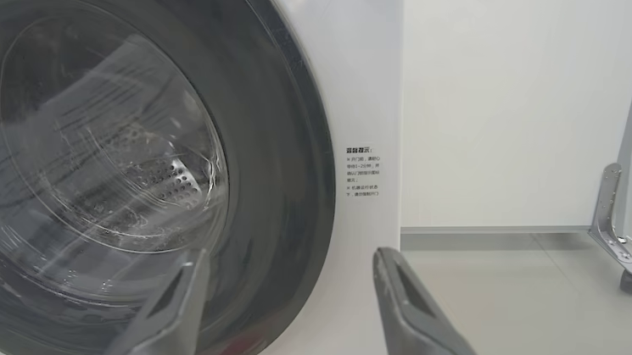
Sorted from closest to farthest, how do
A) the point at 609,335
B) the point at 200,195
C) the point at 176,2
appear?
the point at 176,2 < the point at 200,195 < the point at 609,335

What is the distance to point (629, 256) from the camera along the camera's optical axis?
35.55 inches

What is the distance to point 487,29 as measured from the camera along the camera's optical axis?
0.861 m

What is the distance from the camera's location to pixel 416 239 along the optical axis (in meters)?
1.148

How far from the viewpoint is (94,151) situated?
0.416 meters

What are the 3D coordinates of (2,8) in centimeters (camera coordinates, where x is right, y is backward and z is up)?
(-24.6, -32.5, 13.3)

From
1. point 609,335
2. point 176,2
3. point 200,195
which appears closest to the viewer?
point 176,2

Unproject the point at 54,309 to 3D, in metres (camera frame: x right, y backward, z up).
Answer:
(-0.280, -0.423, -0.141)

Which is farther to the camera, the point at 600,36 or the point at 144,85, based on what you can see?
the point at 600,36

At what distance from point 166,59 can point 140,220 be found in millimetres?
178

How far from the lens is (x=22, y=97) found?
39.5 cm

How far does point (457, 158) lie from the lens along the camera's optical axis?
967 millimetres

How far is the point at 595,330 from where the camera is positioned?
30.18 inches

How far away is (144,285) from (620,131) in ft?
3.264

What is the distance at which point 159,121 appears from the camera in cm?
39.6

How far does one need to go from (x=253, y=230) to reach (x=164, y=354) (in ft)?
0.967

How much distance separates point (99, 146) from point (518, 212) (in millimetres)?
930

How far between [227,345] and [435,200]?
73.3 centimetres

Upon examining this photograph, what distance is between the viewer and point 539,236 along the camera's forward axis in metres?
1.107

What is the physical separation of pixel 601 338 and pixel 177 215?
78.8cm

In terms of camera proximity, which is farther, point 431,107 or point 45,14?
point 431,107

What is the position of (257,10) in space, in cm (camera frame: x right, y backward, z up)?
(-4.0, -29.6, 11.4)
